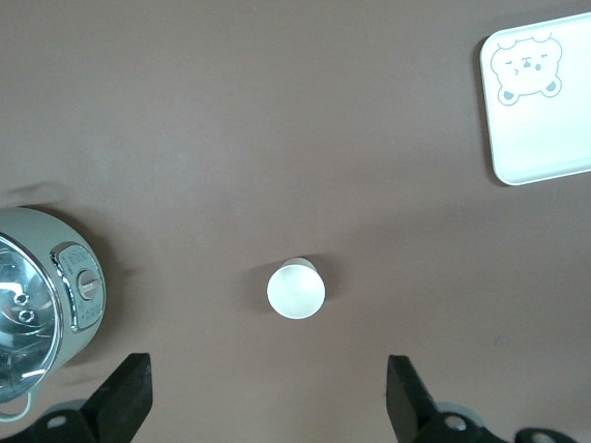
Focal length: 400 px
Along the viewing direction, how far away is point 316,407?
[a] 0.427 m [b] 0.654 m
b
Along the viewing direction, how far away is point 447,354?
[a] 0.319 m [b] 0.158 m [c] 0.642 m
c
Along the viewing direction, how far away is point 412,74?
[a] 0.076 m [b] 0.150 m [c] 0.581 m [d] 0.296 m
c
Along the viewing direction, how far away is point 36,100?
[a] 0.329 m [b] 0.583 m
b
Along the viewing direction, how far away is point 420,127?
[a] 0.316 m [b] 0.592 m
b
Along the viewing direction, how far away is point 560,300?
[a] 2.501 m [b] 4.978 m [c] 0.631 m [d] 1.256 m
c
